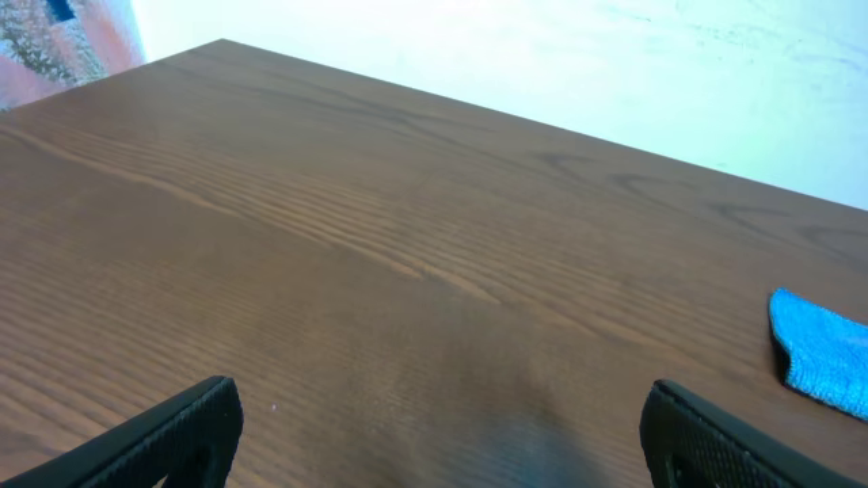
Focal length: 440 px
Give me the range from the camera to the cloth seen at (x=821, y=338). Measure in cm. Close to 33.6 centimetres.
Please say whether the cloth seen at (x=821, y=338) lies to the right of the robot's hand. yes
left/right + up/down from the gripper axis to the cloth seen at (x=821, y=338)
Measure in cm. Go 29.6 centimetres to the right and 14.1 centimetres down.
